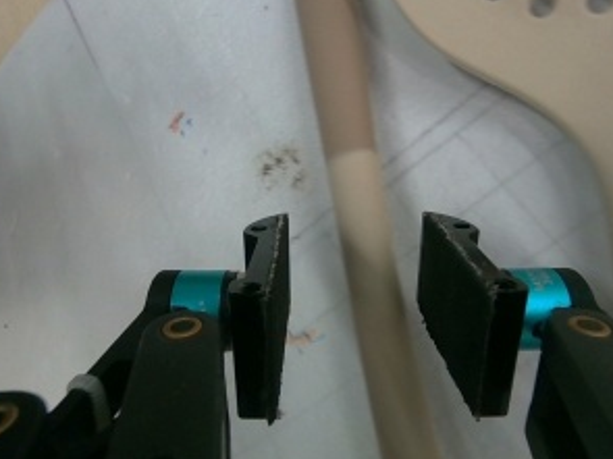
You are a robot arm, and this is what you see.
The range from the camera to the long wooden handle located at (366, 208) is 10.9 centimeters.
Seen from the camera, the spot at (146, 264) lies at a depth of 16.7 centimeters.
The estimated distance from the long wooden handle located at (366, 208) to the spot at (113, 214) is 11.7 centimeters.
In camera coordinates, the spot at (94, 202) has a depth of 18.8 centimeters.
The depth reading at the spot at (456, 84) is 13.2 centimeters.
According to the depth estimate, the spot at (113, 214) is 18.1 centimeters from the camera.
